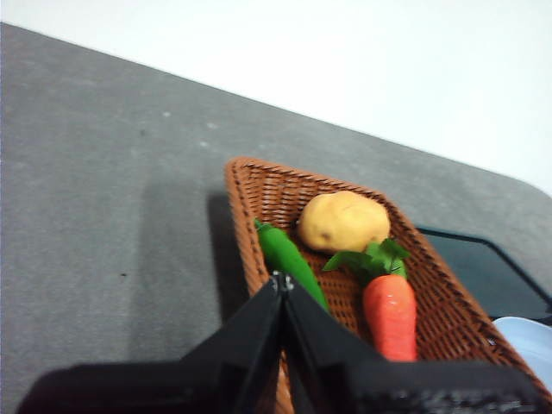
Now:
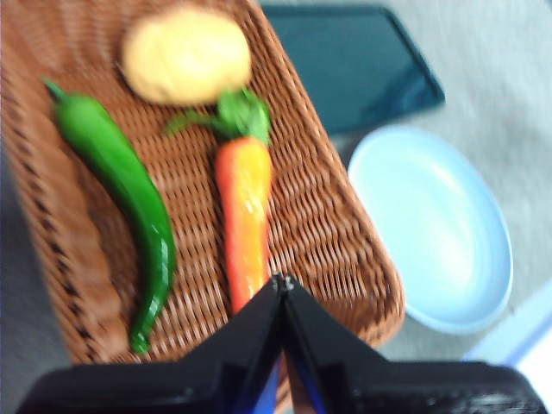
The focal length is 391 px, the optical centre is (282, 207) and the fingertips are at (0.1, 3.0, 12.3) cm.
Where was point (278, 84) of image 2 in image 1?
[412, 248]
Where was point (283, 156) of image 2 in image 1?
[421, 303]
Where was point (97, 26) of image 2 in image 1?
[284, 197]
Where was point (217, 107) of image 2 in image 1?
[367, 253]
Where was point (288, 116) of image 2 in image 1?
[423, 271]
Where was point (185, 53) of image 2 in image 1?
[349, 211]
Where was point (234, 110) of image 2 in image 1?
[380, 254]
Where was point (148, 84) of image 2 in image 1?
[318, 230]
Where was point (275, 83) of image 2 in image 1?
[409, 248]
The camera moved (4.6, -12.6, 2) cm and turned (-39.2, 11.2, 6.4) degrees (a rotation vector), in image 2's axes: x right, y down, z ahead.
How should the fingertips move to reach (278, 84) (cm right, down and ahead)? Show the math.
In image 1: (412, 248)
Lens distortion: small
Corrected for the turn = (412, 248) rotated by (39.2, -11.2, -6.4) degrees = (333, -58)
Disparity in y = -58 - 84 = -142 px
Pixels from centre = -58 - 207 = -265 px
Depth = (focal length * move down - pixels from centre * move ahead) / disparity = (391 * (-12.6) - (-265) * 2) / (-142) = (-4926.6 - (-530)) / (-142) = -4396.6 / (-142) = 31.0 cm
Right of the camera = (x - centre x) * depth / focal length = (278 - 282) * 31.0 / 391 = -0.3 cm
Down from the camera = (y - centre y) * depth / focal length = (84 - 207) * 31.0 / 391 = -9.8 cm
Offset = (right, down, depth) - fingertips = (-0.3, -9.8, 31.0) - (0.1, 3.0, 12.3) = (-0.4, -12.8, 18.7) cm
Would closing now pinch that exact spot? no
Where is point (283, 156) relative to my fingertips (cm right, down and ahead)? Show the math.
In image 1: (421, 303)
Lens distortion: small
Corrected for the turn = (421, 303) rotated by (39.2, -11.2, -6.4) degrees = (339, 10)
Disparity in y = 10 - 156 = -146 px
Pixels from centre = 10 - 207 = -197 px
Depth = (focal length * move down - pixels from centre * move ahead) / disparity = (391 * (-12.6) - (-197) * 2) / (-146) = (-4926.6 - (-394)) / (-146) = -4532.6 / (-146) = 31.0 cm
Right of the camera = (x - centre x) * depth / focal length = (283 - 282) * 31.0 / 391 = 0.1 cm
Down from the camera = (y - centre y) * depth / focal length = (156 - 207) * 31.0 / 391 = -4.0 cm
Offset = (right, down, depth) - fingertips = (0.1, -4.0, 31.0) - (0.1, 3.0, 12.3) = (0.0, -7.0, 18.7) cm
Would closing now pinch that exact spot? no
